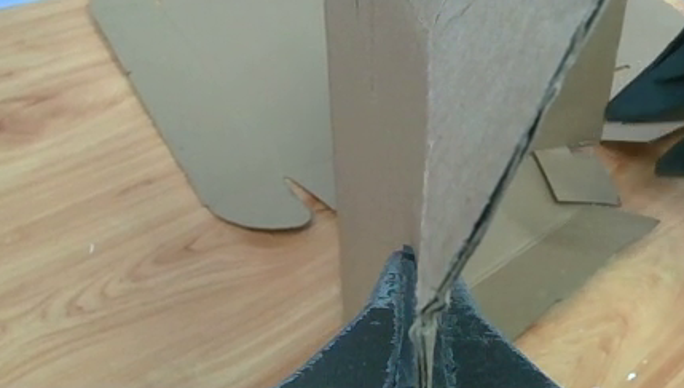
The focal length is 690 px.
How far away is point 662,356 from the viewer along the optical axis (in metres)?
0.40

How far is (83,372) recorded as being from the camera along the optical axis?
0.38 m

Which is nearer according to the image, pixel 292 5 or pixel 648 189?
pixel 648 189

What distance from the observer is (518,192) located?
1.645ft

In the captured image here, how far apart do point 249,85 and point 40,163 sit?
163 mm

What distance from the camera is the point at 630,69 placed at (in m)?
0.63

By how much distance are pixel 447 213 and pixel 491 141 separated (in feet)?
0.05

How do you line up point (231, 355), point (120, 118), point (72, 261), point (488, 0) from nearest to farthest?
point (488, 0), point (231, 355), point (72, 261), point (120, 118)

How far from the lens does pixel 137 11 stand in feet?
2.06

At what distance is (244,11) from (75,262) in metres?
0.31

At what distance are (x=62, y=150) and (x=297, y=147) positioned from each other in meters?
0.16

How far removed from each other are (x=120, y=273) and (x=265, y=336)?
0.321 ft

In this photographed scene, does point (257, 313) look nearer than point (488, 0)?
No

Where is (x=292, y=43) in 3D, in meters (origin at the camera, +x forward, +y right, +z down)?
(0.617, -0.041, -0.132)

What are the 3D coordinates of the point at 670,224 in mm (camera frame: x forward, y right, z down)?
(485, 244, 23)

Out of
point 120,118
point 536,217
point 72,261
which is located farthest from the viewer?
point 120,118

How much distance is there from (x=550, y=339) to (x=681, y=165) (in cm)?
15.9

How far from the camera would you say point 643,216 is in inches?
19.33

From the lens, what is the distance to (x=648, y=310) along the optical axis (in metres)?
0.43

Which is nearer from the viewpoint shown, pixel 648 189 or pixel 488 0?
pixel 488 0

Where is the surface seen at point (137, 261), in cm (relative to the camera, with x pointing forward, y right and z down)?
(43.8, -12.2, 4.1)

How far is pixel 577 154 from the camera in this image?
1.760 feet

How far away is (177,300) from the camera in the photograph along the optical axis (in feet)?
1.37
